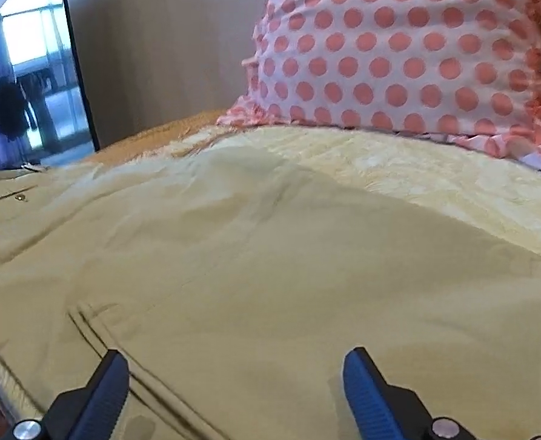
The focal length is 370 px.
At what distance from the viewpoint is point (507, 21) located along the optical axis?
345 millimetres

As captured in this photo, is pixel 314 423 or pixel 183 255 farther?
pixel 183 255

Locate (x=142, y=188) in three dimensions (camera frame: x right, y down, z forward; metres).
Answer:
(-0.109, -0.029, 0.305)

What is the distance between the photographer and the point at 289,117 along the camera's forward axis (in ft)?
1.789

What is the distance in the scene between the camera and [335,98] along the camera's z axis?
1.589ft

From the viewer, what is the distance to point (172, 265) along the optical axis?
0.664ft

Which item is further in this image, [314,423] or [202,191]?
[202,191]

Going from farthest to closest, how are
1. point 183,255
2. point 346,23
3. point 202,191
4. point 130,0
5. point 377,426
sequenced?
point 130,0 → point 346,23 → point 202,191 → point 183,255 → point 377,426

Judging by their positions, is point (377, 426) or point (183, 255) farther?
point (183, 255)

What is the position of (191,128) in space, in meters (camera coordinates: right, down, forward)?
(-0.132, -0.158, 0.613)

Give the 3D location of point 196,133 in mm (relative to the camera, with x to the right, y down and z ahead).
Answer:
(-114, -139, 569)

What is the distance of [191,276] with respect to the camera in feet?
0.629

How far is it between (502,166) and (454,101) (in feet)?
0.348

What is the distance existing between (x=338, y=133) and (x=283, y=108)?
12.4cm

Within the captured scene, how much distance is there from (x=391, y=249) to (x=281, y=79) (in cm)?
40.6

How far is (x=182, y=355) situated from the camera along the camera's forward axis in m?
0.140

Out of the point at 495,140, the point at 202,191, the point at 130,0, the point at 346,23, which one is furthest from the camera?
the point at 130,0

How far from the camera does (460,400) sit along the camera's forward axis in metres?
0.108

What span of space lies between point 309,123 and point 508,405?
0.471 meters

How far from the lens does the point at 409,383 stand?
0.386ft

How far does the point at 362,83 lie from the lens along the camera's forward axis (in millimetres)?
455

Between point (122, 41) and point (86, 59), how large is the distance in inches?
8.59

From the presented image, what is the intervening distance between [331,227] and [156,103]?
0.817 m
